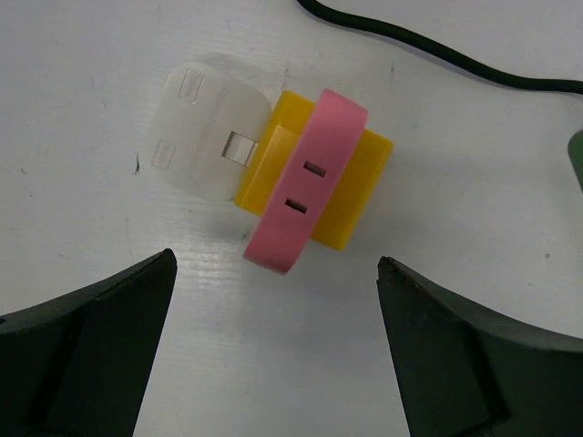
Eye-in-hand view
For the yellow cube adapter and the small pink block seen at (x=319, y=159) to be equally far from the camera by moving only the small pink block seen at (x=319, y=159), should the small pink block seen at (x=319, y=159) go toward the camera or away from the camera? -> away from the camera
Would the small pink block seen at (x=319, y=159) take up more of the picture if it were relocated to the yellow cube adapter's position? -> no
